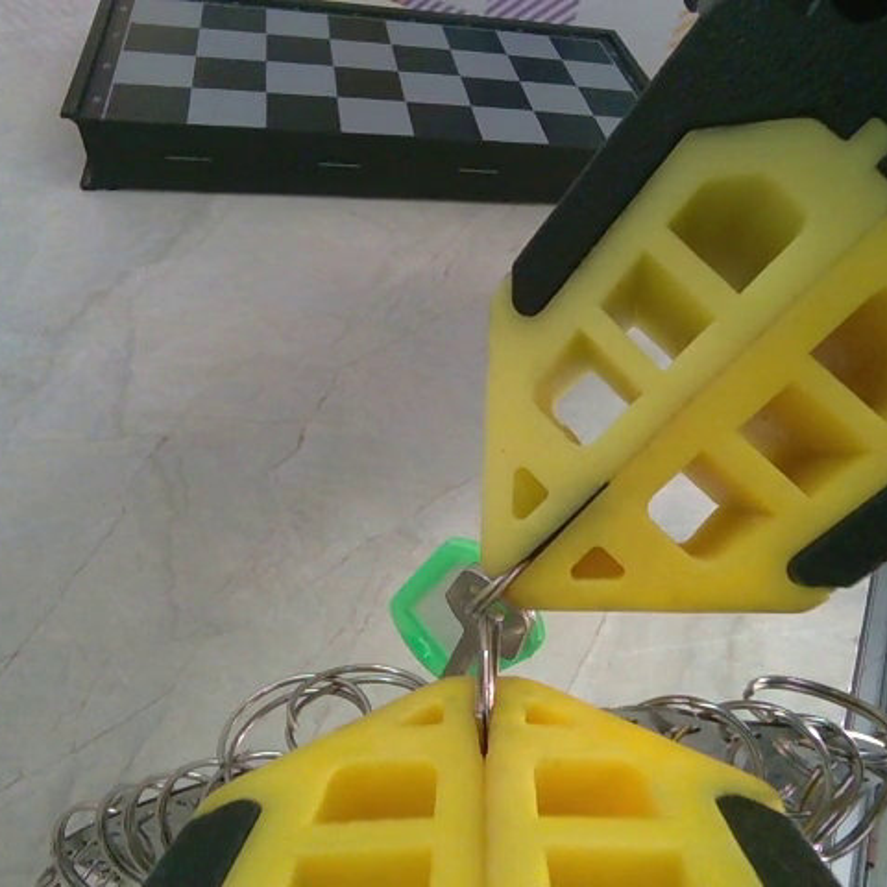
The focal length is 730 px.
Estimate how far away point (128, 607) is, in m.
0.246
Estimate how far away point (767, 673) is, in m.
0.268
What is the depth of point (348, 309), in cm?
36.1
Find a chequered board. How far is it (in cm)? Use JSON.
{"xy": [355, 72], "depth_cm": 43.9}
